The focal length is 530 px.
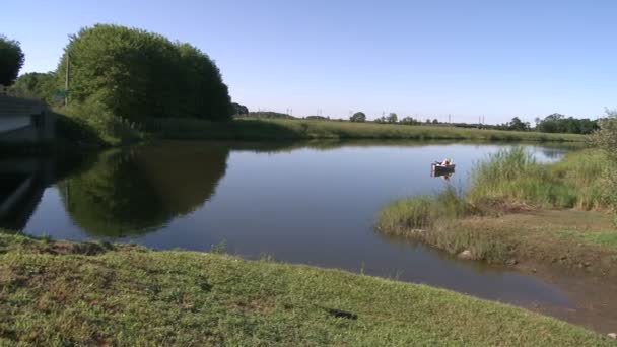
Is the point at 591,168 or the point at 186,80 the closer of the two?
the point at 591,168

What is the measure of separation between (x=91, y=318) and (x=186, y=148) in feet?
152

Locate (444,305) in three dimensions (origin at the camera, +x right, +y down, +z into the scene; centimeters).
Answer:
(183, 177, 711)

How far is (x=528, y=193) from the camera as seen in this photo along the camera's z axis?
1977cm

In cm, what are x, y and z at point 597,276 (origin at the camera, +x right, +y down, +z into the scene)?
(644, 230, 1183)

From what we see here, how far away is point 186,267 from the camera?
22.3 ft

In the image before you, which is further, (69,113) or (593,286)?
(69,113)

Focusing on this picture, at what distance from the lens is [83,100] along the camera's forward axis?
5803cm

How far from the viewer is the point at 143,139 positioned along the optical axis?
177ft

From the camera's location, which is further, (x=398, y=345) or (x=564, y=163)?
(x=564, y=163)

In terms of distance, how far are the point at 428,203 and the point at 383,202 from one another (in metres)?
4.74

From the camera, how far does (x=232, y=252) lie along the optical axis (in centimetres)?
1297

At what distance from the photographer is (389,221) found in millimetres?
16562

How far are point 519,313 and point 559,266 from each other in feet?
19.9

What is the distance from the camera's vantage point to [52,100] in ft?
190

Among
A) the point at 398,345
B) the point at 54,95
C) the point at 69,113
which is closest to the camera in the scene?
the point at 398,345

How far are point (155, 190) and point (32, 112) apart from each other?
1154 centimetres

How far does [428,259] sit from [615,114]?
7.60 m

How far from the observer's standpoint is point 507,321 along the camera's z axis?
6.83m

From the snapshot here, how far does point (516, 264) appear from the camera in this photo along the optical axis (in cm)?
1308

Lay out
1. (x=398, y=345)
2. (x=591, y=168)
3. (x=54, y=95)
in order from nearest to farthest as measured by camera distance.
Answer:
(x=398, y=345) → (x=591, y=168) → (x=54, y=95)

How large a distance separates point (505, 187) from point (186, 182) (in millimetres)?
14746

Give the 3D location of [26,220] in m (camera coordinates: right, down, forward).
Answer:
(-8.26, 1.38, 15.57)
